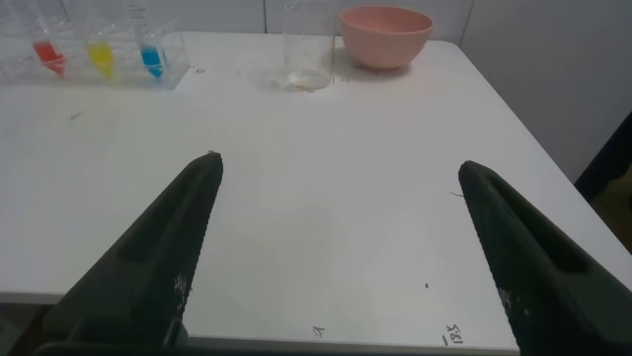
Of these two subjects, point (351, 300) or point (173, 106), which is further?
point (173, 106)

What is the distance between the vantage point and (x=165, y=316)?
7.6cm

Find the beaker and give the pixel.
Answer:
[306,47]

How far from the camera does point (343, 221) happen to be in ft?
0.940

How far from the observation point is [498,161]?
358 mm

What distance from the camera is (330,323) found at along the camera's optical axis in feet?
0.716

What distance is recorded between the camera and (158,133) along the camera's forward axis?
38.0 centimetres

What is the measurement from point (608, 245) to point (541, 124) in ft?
1.972

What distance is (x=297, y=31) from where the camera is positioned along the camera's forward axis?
42.1 centimetres

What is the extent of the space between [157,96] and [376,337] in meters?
0.415

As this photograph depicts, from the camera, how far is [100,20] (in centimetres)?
62.6

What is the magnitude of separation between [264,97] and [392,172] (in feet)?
0.723

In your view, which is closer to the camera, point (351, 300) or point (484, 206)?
point (484, 206)

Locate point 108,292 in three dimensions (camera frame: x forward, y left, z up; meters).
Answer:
(0.067, 0.043, -0.023)

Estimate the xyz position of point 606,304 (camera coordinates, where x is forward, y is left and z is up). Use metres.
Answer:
(0.067, -0.062, -0.026)

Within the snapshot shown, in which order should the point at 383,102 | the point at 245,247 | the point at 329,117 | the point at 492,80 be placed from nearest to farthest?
the point at 245,247, the point at 329,117, the point at 383,102, the point at 492,80

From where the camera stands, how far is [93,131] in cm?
38.1
